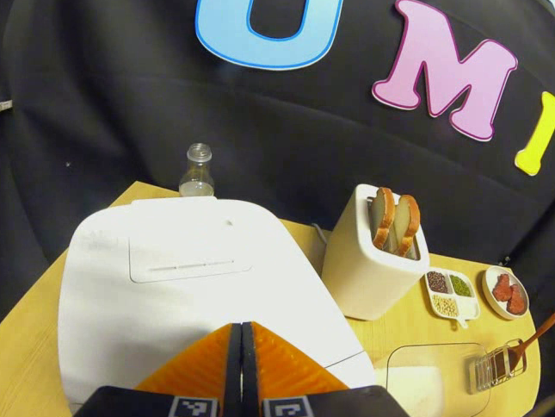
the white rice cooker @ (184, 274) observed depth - 216 millimeters
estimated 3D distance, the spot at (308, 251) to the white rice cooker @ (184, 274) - 376 millimeters
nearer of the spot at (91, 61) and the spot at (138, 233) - The spot at (138, 233)
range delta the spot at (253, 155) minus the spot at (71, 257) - 373 millimeters
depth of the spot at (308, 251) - 561 millimeters
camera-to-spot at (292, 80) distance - 476 millimeters
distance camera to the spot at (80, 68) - 403 millimeters
